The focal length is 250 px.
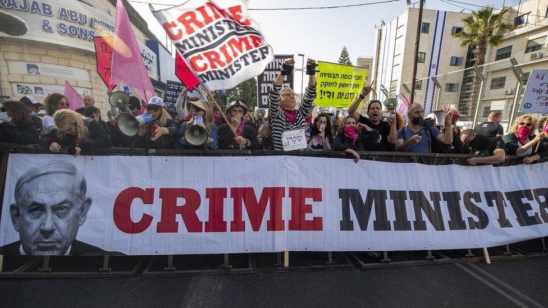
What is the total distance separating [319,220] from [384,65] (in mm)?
33546

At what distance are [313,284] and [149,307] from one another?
166 cm

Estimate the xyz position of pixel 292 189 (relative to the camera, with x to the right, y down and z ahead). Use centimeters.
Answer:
(23, 45, 309)

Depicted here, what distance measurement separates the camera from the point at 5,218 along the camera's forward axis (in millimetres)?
2791

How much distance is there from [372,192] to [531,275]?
213 cm

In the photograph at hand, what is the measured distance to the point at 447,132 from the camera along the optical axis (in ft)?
11.5

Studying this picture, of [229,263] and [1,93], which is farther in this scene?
[1,93]

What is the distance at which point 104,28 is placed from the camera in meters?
13.5

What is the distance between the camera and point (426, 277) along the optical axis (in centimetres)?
290

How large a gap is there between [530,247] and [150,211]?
550cm

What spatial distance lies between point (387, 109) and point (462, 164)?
1538 millimetres

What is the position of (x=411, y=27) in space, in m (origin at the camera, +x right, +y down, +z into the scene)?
(15.06, -13.92, 26.97)

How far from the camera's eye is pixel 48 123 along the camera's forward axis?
11.6ft

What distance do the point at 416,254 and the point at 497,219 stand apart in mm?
1270

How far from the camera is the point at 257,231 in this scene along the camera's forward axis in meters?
3.00

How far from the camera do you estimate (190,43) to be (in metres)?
2.80

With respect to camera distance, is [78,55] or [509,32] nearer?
[78,55]

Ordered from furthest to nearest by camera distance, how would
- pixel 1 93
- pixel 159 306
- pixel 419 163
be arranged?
pixel 1 93
pixel 419 163
pixel 159 306

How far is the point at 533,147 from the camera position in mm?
3887

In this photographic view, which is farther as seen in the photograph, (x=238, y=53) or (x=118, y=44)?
(x=118, y=44)

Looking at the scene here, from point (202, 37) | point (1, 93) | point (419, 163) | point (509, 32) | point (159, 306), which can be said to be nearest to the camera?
point (159, 306)

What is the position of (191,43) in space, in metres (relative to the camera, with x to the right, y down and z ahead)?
(-0.94, -1.26, 2.80)

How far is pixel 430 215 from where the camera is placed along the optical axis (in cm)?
332
